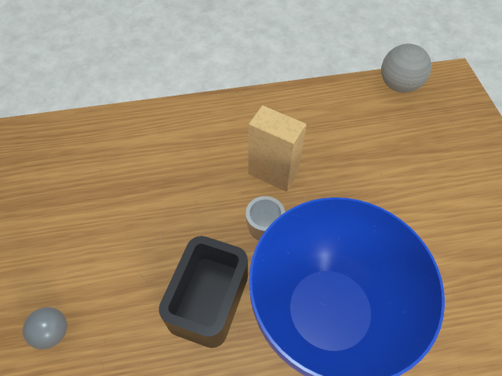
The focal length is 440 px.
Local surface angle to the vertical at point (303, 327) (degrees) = 90
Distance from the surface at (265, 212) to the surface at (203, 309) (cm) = 11.5
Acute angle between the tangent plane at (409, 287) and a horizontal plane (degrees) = 65
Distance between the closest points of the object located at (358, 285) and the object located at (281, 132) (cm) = 5.7
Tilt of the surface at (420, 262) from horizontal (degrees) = 84
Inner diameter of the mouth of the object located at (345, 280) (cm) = 14.3
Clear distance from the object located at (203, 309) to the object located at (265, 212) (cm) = 2.9
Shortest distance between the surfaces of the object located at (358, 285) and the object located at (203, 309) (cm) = 1.2
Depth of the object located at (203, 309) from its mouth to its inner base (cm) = 3.4
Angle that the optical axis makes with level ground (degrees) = 58
